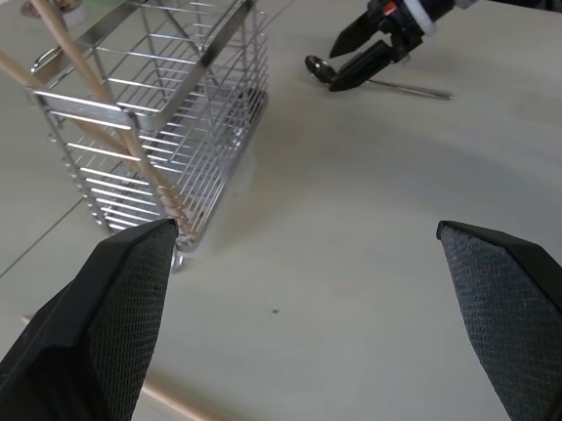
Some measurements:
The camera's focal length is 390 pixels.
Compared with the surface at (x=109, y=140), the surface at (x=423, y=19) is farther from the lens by five inches.
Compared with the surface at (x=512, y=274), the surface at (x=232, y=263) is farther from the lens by nine inches.
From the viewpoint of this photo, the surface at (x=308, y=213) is thirteen inches away.
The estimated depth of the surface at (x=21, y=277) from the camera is eleven inches.
